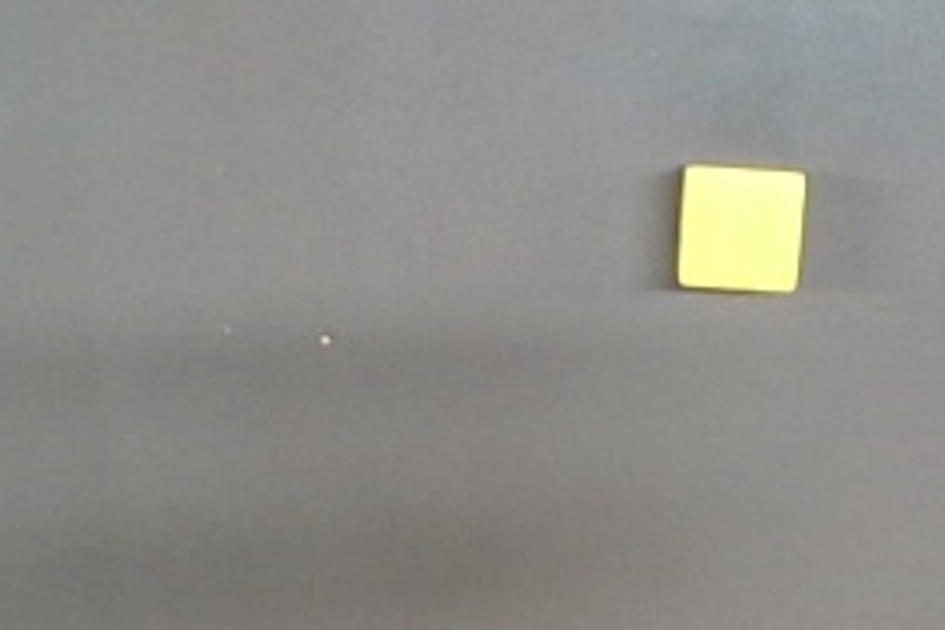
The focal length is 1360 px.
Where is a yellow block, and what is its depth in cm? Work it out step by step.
Location: (743, 211)
Edges: (680, 225), (802, 232)
Size in pixels = √((802 − 680)² + (232 − 225)²) = 122 px
Real size ≈ 5.1 cm
Depth = focal length × real size / size in pixels = 1360 × 5.1 / 122 = 56.9 cm
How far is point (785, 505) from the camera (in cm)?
62.6
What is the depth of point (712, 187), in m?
0.560
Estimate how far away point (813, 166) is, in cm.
59.7
